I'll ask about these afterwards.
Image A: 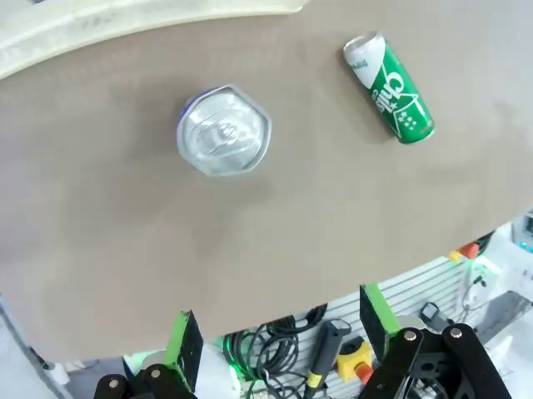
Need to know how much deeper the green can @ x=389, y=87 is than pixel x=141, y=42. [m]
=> 0.048
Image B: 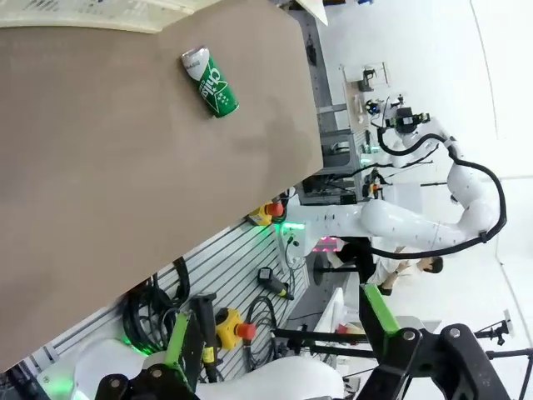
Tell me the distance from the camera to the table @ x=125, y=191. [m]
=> 0.372
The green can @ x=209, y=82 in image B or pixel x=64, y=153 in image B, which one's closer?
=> pixel x=64, y=153 in image B
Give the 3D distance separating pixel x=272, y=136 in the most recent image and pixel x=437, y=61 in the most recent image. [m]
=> 3.986
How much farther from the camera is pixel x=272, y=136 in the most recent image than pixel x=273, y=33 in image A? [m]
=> 0.472
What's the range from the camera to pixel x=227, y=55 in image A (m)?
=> 0.273
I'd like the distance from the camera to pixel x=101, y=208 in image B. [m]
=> 0.336
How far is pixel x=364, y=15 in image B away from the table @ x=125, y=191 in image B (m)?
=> 4.571
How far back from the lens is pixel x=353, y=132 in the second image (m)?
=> 2.514
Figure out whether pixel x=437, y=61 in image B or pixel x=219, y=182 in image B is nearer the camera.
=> pixel x=219, y=182 in image B
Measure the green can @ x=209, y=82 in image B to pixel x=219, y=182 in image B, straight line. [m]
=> 0.187
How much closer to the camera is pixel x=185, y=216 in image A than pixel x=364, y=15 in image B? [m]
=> 3.255
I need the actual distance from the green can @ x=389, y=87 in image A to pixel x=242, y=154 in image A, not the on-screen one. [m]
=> 0.206
